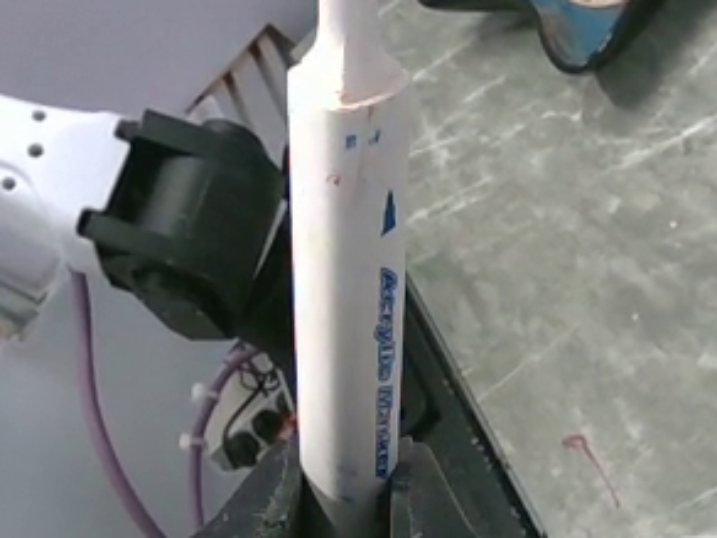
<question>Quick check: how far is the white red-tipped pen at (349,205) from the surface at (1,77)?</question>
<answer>The vector from the white red-tipped pen at (349,205) to the surface at (1,77) has a length of 66.5 cm.</answer>
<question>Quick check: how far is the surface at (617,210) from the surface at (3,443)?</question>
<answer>The vector from the surface at (617,210) to the surface at (3,443) has a length of 50.5 cm.</answer>
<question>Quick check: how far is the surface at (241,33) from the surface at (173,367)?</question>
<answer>The vector from the surface at (241,33) to the surface at (173,367) has a length of 26.6 cm.</answer>
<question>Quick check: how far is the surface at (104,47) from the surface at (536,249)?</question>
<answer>The vector from the surface at (104,47) to the surface at (536,249) has a length of 39.4 cm.</answer>
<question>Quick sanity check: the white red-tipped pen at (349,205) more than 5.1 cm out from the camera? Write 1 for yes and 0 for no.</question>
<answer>1</answer>
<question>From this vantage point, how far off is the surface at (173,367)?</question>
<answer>As far as I can tell, the surface at (173,367) is 61.9 cm from the camera.</answer>
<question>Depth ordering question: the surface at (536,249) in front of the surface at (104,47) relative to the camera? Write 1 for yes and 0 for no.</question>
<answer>1</answer>
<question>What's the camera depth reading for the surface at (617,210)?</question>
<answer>The surface at (617,210) has a depth from the camera of 43.9 cm.</answer>
